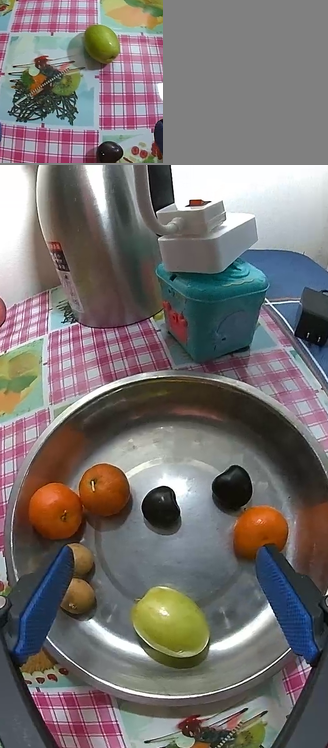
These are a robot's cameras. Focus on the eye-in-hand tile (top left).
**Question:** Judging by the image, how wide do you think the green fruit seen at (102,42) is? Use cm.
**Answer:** 4.7 centimeters.

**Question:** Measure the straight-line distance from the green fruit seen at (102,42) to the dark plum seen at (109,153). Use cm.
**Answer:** 11.6 centimeters.

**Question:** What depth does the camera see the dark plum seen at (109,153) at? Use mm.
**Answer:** 161 millimeters.

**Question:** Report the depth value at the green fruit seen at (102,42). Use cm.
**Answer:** 19.9 centimeters.

